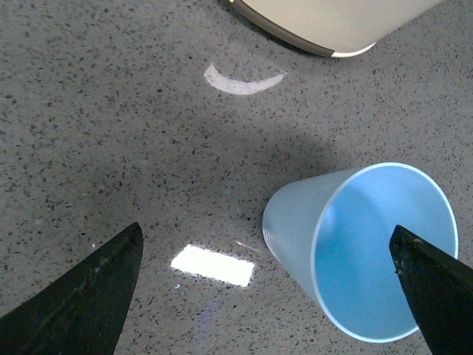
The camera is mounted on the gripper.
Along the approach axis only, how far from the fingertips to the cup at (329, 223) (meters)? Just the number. 0.083
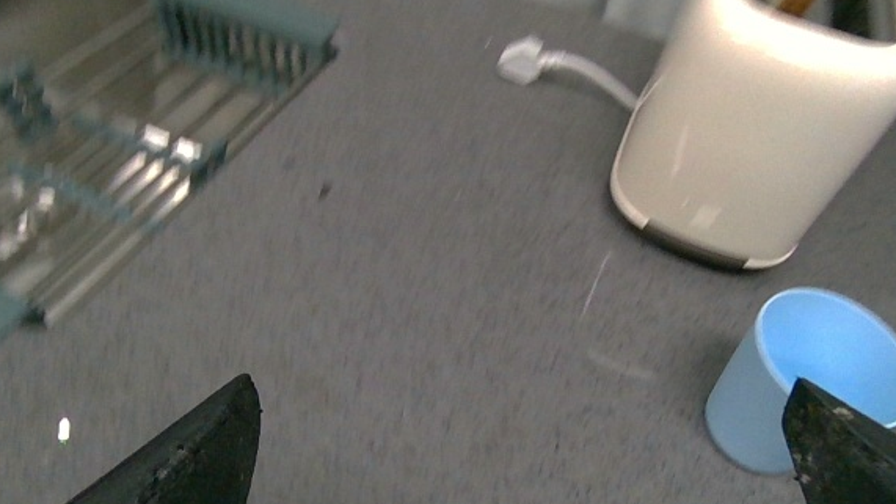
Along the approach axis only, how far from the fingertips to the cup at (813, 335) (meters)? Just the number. 0.203
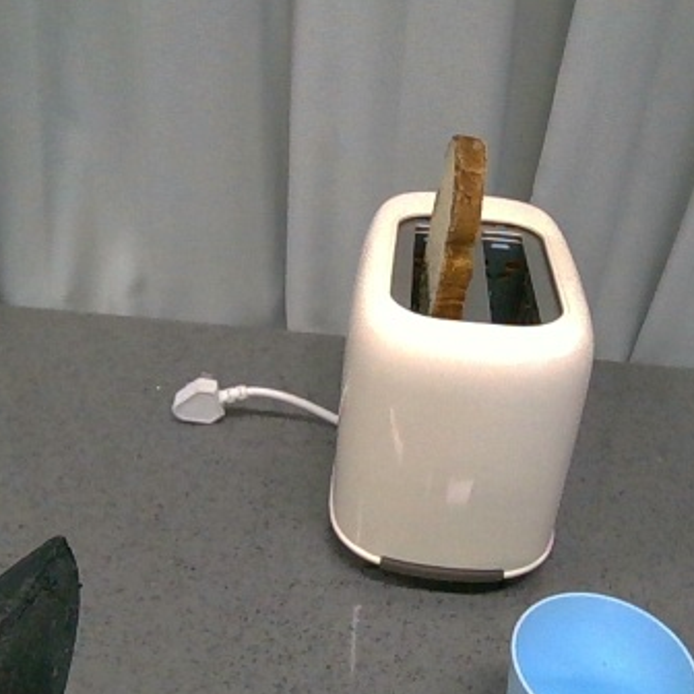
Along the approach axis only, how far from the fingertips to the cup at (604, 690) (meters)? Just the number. 0.197
